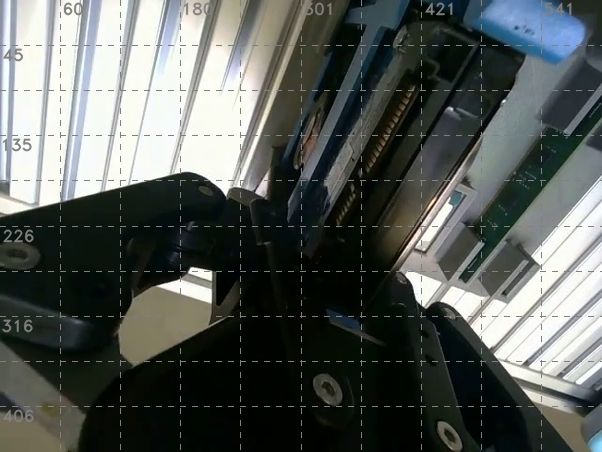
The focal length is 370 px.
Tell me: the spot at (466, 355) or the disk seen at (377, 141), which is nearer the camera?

the disk seen at (377, 141)

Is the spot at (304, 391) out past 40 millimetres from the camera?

yep

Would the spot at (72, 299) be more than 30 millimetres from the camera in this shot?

yep

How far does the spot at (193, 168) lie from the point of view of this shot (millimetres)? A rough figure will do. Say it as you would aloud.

two hundred forty-one millimetres

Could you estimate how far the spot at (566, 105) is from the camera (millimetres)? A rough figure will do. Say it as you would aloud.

two hundred four millimetres

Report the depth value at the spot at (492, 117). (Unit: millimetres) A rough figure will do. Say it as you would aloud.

sixty-eight millimetres

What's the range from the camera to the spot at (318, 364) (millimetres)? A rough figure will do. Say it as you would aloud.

seventy millimetres

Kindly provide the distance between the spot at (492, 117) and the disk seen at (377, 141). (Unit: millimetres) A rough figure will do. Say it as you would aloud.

twenty-two millimetres

